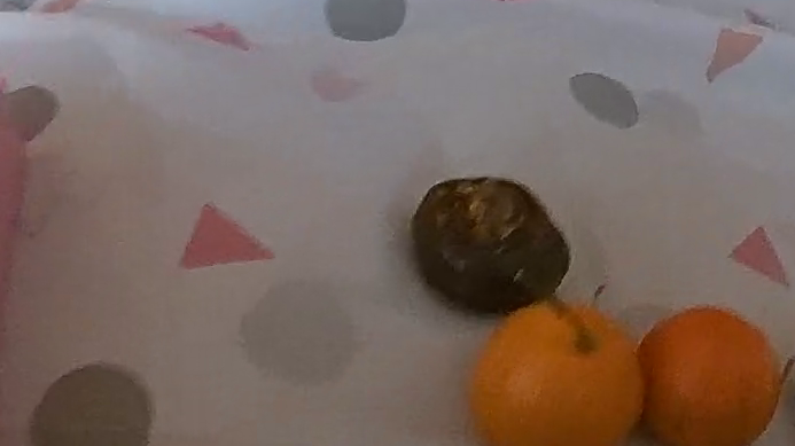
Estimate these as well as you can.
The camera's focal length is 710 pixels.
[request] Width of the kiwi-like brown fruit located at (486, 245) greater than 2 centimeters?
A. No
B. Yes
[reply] B. Yes
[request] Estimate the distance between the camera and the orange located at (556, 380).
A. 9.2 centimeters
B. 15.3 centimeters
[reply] B. 15.3 centimeters
